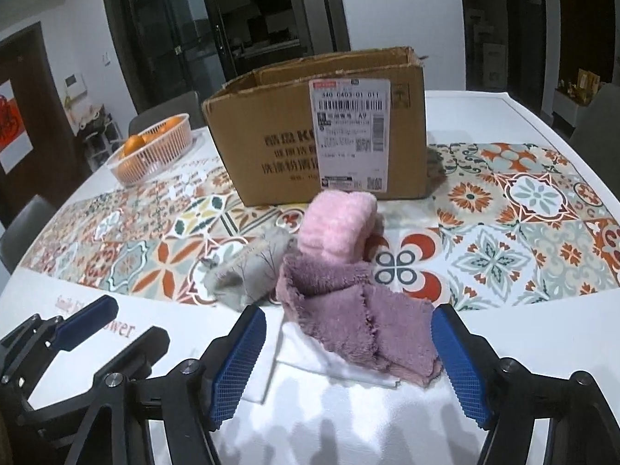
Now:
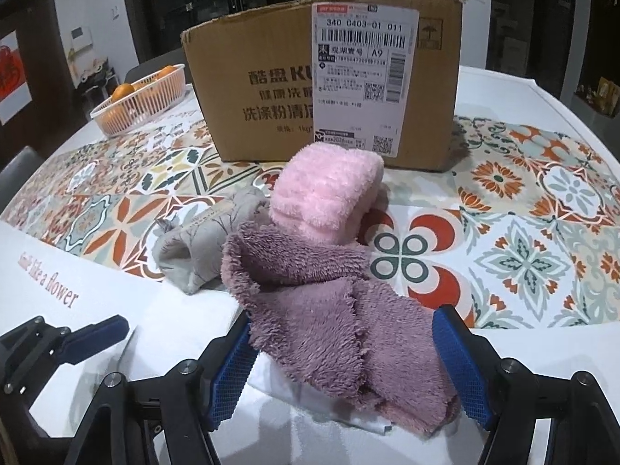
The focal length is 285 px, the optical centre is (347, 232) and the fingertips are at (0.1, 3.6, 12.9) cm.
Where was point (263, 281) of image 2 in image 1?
[304, 292]
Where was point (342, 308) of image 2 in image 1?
[357, 303]
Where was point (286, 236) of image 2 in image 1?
[314, 261]
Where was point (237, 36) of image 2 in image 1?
[251, 108]
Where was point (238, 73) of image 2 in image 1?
[255, 137]
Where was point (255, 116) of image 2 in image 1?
[272, 170]
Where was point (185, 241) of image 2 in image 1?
[238, 273]
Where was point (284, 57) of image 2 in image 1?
[291, 123]
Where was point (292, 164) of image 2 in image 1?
[310, 210]
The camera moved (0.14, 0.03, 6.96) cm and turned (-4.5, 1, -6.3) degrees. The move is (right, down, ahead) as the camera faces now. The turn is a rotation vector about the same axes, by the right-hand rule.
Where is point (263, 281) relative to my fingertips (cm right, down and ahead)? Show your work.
In image 1: (304, 292)
Lens distortion: small
Corrected for the turn = (304, 292) rotated by (4.5, -1, 6.3) degrees = (294, 264)
Shift in x = 294 - 263 = 31 px
Pixels from centre = 294 - 347 = -53 px
Depth = (focal length * move right - pixels from centre * move ahead) / shift = (285 * 0.14 - (-53) * 6.96) / 31 = (39.9 - (-368.88)) / 31 = 408.78 / 31 = 13.2 cm
Right of the camera ≈ -4.1 cm
Down from the camera ≈ 2.3 cm
From the fingertips = (right, down, depth) - fingertips = (-4.1, 2.3, 13.2) - (0.1, 3.6, 12.9) = (-4.2, -1.3, 0.3) cm
If I closed now, would that point be between the fingertips? maybe
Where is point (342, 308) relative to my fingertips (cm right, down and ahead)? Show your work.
In image 1: (357, 303)
Lens distortion: small
Corrected for the turn = (357, 303) rotated by (4.5, -1, 6.3) degrees = (345, 280)
Shift in y = 280 - 308 = -28 px
Pixels from centre = 280 - 232 = 48 px
Depth = (focal length * move down - pixels from centre * move ahead) / shift = (285 * 0.03 - 48 * 6.96) / (-28) = (8.55 - 334.08) / (-28) = -325.53 / (-28) = 11.6 cm
Right of the camera = (x - centre x) * depth / focal length = (342 - 347) * 11.6 / 285 = -0.2 cm
Down from the camera = (y - centre y) * depth / focal length = (308 - 232) * 11.6 / 285 = 3.1 cm
From the fingertips = (right, down, depth) - fingertips = (-0.2, 3.1, 11.6) - (0.1, 3.6, 12.9) = (-0.3, -0.5, -1.3) cm
If I closed now, would that point be between the fingertips? yes
